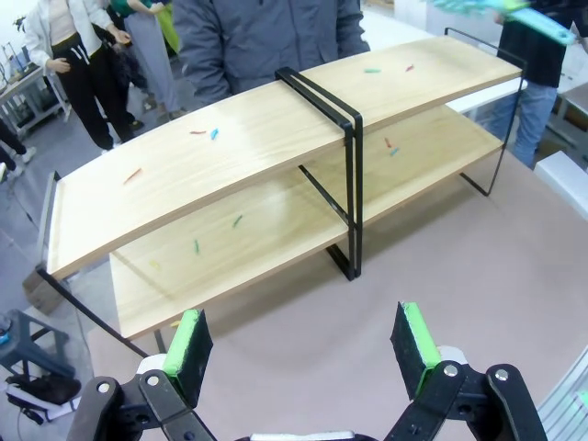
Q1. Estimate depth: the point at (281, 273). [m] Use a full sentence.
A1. The depth at the point at (281, 273) is 0.677 metres.

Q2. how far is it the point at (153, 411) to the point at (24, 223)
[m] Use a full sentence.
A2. The actual distance between the point at (153, 411) and the point at (24, 223) is close to 2.945 metres.

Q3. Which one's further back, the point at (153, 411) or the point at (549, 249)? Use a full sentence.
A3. Checking the point at (153, 411) against the point at (549, 249), the farther from the camera turns out to be the point at (549, 249).

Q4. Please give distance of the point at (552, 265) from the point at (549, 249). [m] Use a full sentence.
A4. Going straight from the point at (552, 265) to the point at (549, 249) covers 0.045 metres.

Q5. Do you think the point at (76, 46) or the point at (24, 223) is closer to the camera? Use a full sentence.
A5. Of the two, the point at (76, 46) and the point at (24, 223), the one nearest the camera is the point at (76, 46).

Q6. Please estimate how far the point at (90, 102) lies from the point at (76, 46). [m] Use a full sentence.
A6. The distance separating the point at (90, 102) and the point at (76, 46) is roughly 0.436 metres.

